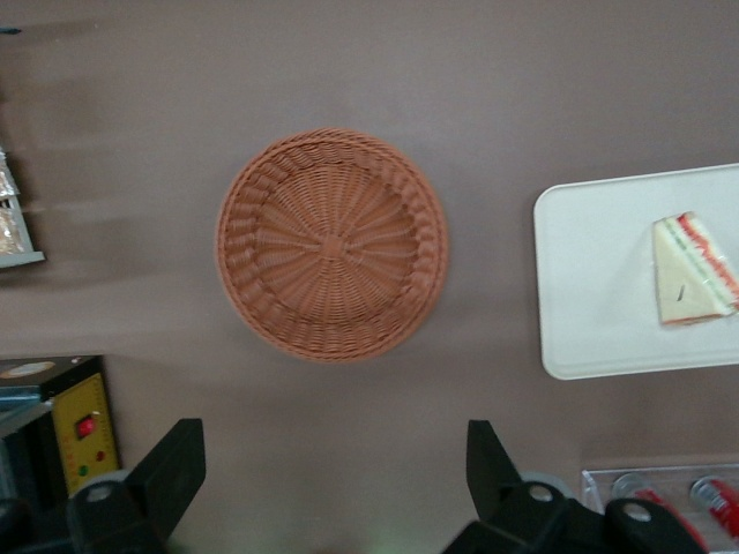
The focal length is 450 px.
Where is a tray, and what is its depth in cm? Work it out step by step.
Location: (589, 289)
Edge pixels: (632, 176), (649, 371)
Size in the image = sqrt((649 - 632)^2 + (371 - 176)^2) = 196 px
True size ≈ 26.6 cm
Depth = focal length * true size / size in the image = 450 * 26.6 / 196 = 61.1 cm
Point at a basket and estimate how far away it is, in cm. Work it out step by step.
Location: (333, 245)
Edge pixels: (215, 244), (447, 244)
Size in the image = 447 - 215 = 232 px
True size ≈ 29.1 cm
Depth = focal length * true size / size in the image = 450 * 29.1 / 232 = 56.4 cm
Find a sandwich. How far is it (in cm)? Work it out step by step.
Location: (692, 269)
Edge pixels: (691, 212), (699, 319)
Size in the image = sqrt((699 - 691)^2 + (319 - 212)^2) = 107 px
True size ≈ 14.3 cm
Depth = focal length * true size / size in the image = 450 * 14.3 / 107 = 60.1 cm
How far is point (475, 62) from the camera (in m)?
0.562
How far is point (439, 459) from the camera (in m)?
0.656
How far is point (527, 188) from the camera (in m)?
0.584
